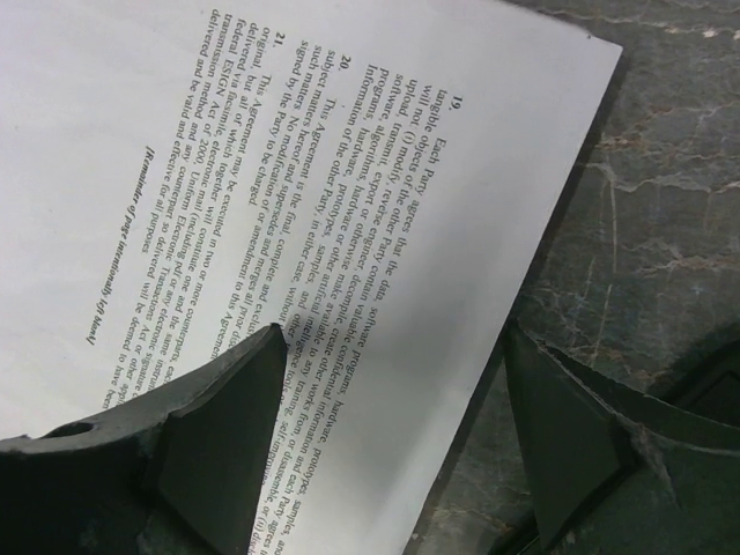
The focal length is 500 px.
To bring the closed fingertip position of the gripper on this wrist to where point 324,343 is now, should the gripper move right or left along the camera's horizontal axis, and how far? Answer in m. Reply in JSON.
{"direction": "left", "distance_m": 0.022}

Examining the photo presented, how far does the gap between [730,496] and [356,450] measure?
12.8 centimetres

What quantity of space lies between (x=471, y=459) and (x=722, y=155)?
11.5 centimetres

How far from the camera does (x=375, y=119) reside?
15.4 centimetres

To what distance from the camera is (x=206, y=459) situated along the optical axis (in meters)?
0.089

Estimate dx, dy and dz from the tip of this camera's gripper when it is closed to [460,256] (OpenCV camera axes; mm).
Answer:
(21, -24, 2)

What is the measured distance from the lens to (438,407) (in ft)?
0.515

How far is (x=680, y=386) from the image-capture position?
0.132 m

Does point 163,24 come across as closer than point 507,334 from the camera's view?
No

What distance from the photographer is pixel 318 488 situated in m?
0.169

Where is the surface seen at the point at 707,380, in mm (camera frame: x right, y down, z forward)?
(90, 28, 127)

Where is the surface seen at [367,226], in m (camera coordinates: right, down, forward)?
(-0.001, -0.016, 0.157)

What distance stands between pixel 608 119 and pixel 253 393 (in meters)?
0.121

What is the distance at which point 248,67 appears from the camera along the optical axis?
0.162 m

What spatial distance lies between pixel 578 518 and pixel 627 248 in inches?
3.29

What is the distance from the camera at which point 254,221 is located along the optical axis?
0.166 meters

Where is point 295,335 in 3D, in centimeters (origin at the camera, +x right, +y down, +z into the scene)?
(-2.4, 1.9, 16.6)

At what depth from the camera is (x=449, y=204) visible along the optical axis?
0.494 ft

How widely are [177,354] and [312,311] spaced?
0.052 m

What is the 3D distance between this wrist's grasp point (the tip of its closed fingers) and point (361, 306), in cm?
1.6

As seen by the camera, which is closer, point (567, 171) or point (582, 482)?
point (582, 482)

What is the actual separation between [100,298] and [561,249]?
15.8 cm

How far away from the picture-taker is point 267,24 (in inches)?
6.28

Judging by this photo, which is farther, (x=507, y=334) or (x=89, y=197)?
(x=89, y=197)

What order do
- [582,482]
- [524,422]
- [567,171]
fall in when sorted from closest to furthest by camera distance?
[582,482], [524,422], [567,171]

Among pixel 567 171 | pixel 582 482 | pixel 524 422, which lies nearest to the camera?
pixel 582 482

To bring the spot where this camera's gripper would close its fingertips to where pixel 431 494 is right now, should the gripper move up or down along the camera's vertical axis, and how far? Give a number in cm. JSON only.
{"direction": "down", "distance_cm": 5.3}
